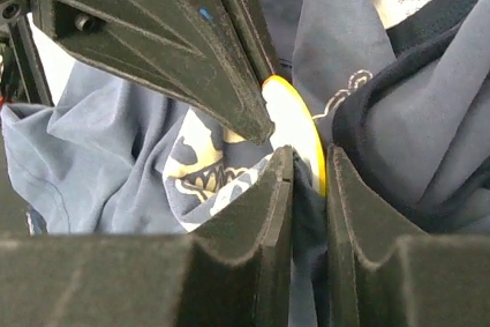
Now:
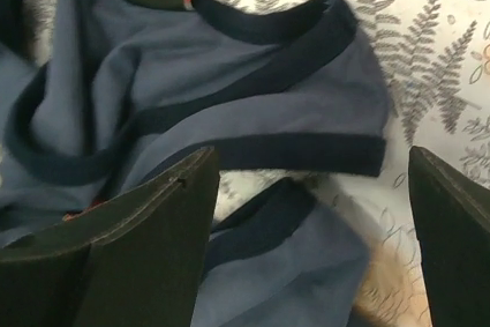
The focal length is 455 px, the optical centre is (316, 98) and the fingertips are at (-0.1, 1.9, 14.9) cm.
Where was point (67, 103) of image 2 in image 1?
[450, 123]
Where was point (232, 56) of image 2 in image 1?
out of view
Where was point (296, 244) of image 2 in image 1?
out of view
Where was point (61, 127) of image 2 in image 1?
[422, 148]
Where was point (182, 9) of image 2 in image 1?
out of view
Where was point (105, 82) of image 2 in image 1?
out of view
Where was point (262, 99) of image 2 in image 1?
out of view
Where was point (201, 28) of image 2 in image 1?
out of view
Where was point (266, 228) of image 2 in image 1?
out of view
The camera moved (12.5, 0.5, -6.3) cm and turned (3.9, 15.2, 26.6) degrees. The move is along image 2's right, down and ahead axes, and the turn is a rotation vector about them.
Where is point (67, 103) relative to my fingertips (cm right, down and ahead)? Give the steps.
Match in image 1: (450, 123)
Lens distortion: small
Corrected for the turn = (450, 123) rotated by (-3.9, -15.2, -26.6) degrees = (334, 118)
Parallax in x = 334 − 67 = 267 px
Pixels from centre = 334 − 316 = 18 px
Depth = (focal length × move right − pixels from centre × move ahead) / parallax = (455 × 12.5 − 18 × (-6.3)) / 267 = (5687.5 − (-113.4)) / 267 = 5800.9 / 267 = 21.7 cm
Right of the camera = (x − centre x) × depth / focal length = (67 − 316) × 21.7 / 455 = -11.9 cm
Down from the camera = (y − centre y) × depth / focal length = (103 − 98) × 21.7 / 455 = 0.2 cm
From the fingertips = (right, down, depth) − fingertips = (-11.9, 0.2, 21.7) − (-0.1, 1.9, 14.9) = (-11.8, -1.7, 6.8) cm
Between the fingers? no
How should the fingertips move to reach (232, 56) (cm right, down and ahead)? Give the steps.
Match in image 1: out of view, so can't triangulate
Estimated depth ≈ 22.0 cm
Right of the camera = (x − centre x) × depth / focal length = (232 − 316) × 22.0 / 455 = -4.1 cm
Down from the camera = (y − centre y) × depth / focal length = (56 − 98) × 22.0 / 455 = -2.0 cm
From the fingertips = (right, down, depth) − fingertips = (-4.1, -2.0, 22.0) − (-0.1, 1.9, 14.9) = (-4.0, -3.9, 7.1) cm
Between the fingers? no
